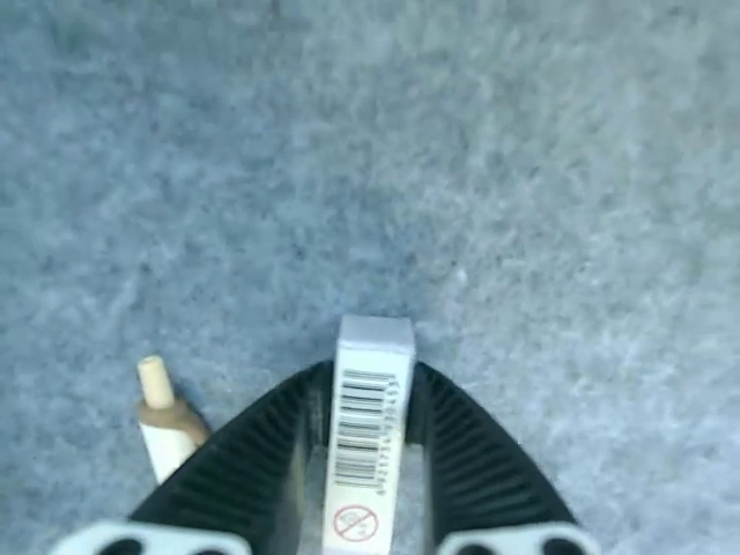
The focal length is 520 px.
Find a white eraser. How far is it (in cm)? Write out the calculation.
Location: (372, 417)
Endpoints: (329, 434), (403, 440)
Size in pixels = sqrt((403 - 329)^2 + (440 - 434)^2) = 74 px
Real size: about 1.6 cm
Distance = focal length * real size / size in pixels = 520 * 1.6 / 74 = 11.2 cm
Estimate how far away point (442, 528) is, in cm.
7.8
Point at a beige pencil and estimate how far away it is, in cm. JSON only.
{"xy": [163, 427], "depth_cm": 12.0}
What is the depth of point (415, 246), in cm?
11.3
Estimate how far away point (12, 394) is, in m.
0.128
